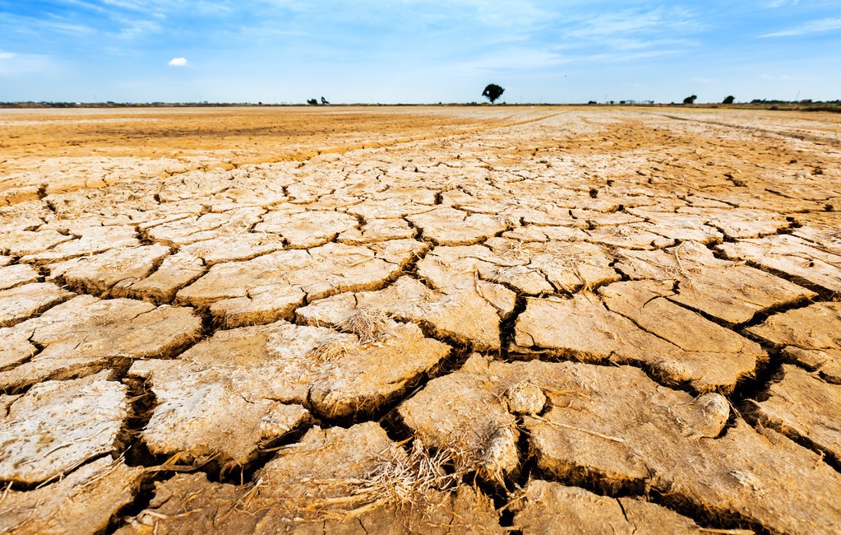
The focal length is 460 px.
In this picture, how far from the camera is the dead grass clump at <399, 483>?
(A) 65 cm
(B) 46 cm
A

